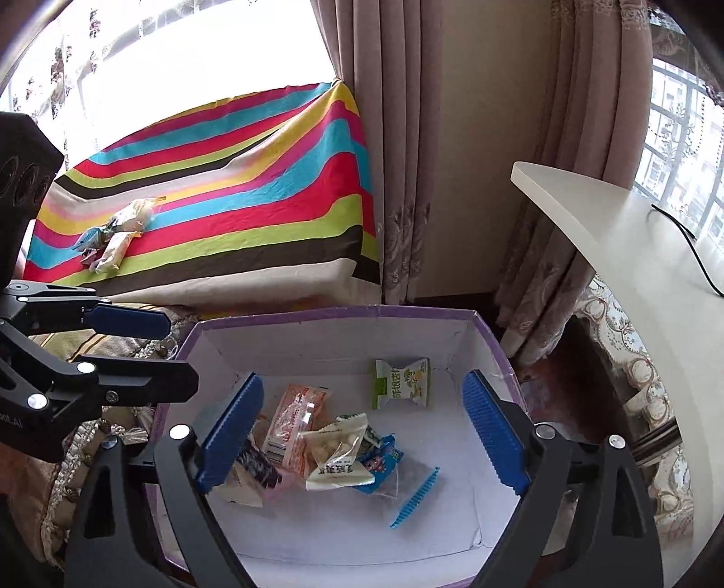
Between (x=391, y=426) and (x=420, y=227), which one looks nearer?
(x=391, y=426)

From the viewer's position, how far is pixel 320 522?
214mm

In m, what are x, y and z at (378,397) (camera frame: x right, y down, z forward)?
(0.018, 0.110, 0.305)

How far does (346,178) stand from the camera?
1.035ft

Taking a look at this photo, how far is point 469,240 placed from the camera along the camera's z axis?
0.78m

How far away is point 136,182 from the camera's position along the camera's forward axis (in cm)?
49.4

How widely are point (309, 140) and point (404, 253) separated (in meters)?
0.45

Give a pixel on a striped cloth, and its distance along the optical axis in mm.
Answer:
[249,203], 378 mm

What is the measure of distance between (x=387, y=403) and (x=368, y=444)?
0.07 meters

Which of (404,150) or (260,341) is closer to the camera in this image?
(260,341)

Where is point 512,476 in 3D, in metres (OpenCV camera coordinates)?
(0.045, 0.053, 0.063)

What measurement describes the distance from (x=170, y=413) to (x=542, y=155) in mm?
888

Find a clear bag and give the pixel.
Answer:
(337, 452)

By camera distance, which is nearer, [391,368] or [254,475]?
[254,475]

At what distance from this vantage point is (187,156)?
542 mm

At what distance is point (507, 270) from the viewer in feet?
2.75

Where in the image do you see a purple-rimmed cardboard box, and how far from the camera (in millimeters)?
(335,314), 272 millimeters

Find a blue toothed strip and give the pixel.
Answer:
(414, 498)

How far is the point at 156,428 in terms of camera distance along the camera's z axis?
17.6cm

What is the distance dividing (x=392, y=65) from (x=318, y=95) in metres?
0.23

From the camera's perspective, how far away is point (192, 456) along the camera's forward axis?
6.2 cm

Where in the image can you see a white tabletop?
(634, 235)
